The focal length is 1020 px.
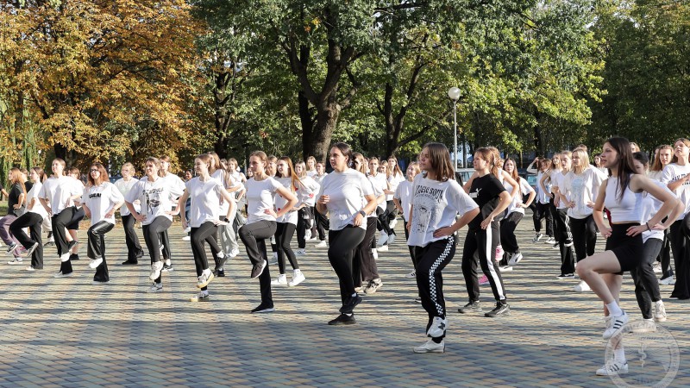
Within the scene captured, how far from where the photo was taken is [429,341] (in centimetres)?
833

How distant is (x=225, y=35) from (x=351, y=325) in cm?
2009

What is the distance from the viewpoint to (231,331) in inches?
380

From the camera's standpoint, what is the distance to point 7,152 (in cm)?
3488

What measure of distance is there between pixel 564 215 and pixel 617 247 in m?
7.80

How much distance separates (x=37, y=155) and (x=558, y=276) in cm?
2664

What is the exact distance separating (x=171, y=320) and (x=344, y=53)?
2165 centimetres

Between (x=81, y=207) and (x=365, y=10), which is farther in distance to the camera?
(x=365, y=10)

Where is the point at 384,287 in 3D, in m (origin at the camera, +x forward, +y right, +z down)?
(13.24, 0.51, 1.22)

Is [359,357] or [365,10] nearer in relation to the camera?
[359,357]

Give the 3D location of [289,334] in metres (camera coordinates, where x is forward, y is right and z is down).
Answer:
(9.44, -0.52, 1.30)

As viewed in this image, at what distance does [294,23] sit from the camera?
97.8 ft

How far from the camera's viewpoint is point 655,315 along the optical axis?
9.75m

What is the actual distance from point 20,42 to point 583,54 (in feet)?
61.4

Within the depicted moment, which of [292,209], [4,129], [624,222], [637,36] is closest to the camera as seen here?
[624,222]

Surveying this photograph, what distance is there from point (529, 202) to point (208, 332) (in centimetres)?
690

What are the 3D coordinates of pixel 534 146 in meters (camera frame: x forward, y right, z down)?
(58.88, 10.94, -2.77)

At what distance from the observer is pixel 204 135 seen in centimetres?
4459

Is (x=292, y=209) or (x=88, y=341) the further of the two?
(x=292, y=209)

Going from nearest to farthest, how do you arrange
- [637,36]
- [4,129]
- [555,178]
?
[555,178]
[4,129]
[637,36]

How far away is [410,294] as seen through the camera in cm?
1243

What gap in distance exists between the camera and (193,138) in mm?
42750

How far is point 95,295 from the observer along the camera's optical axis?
13.0 metres
